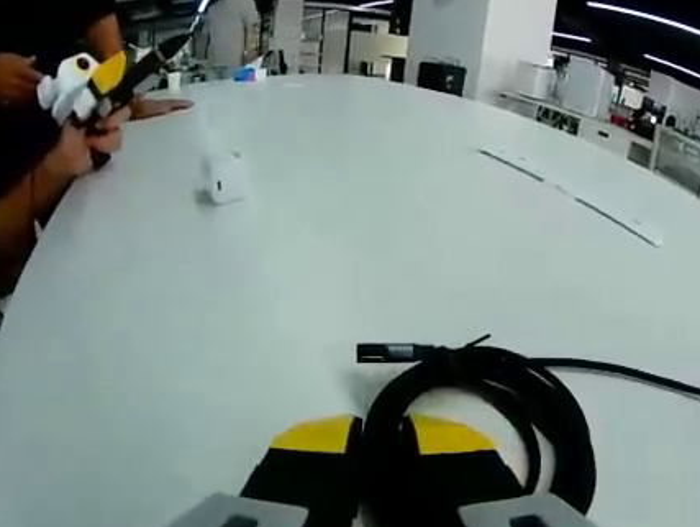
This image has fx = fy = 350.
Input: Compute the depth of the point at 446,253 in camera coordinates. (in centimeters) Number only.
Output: 23
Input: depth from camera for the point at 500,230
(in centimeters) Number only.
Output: 27
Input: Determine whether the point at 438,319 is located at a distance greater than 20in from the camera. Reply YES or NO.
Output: NO.
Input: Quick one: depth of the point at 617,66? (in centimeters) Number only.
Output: 334
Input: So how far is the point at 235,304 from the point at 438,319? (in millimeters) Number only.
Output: 109
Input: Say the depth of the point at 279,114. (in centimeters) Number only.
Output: 65
